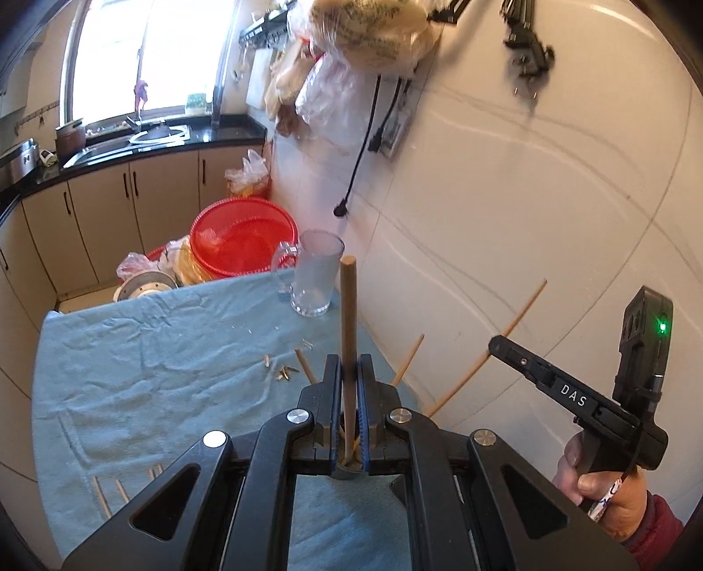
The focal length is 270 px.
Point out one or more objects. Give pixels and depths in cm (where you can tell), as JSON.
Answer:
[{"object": "clear glass mug", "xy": [314, 272]}, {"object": "white wall", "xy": [527, 198], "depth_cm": 31.2}, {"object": "dark round holder", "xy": [349, 473]}, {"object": "blue cloth", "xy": [154, 374], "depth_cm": 34.2}, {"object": "brown wooden chopstick", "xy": [348, 316]}]

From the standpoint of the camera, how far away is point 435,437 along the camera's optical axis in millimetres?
64

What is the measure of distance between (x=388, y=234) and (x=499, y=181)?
28.9cm

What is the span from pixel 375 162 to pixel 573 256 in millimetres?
458

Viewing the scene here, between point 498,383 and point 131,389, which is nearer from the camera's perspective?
point 131,389

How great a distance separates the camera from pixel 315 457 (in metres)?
0.06

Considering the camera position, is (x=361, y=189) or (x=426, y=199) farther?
(x=361, y=189)

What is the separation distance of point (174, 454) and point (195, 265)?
554mm

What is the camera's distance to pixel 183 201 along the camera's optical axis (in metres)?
1.15

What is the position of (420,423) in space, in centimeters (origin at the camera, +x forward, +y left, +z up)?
(7.1, -2.1, -3.8)

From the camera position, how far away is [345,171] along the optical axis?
67.0cm

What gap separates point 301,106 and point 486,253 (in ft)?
1.65

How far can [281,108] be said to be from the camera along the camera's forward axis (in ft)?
2.46

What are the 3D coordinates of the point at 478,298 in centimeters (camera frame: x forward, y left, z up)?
(42.8, -22.3, -1.0)

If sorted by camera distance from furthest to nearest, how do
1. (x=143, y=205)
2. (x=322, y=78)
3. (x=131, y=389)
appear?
(x=143, y=205), (x=322, y=78), (x=131, y=389)

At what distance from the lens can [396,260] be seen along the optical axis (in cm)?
58.8

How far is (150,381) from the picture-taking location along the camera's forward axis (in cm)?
33.0

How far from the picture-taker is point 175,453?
0.27m
